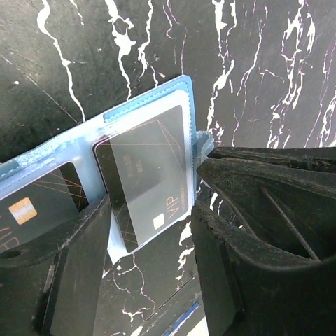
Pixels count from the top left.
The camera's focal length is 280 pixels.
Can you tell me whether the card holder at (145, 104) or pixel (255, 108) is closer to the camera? The card holder at (145, 104) is nearer the lens.
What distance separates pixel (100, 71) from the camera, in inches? Close to 4.7 in.
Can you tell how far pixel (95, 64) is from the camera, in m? Roughly 0.117 m from the viewpoint.
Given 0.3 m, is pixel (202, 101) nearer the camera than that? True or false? True
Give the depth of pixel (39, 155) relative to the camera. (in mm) That's 112 mm.
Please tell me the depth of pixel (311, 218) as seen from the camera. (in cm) Somewhere near 13.1 cm.
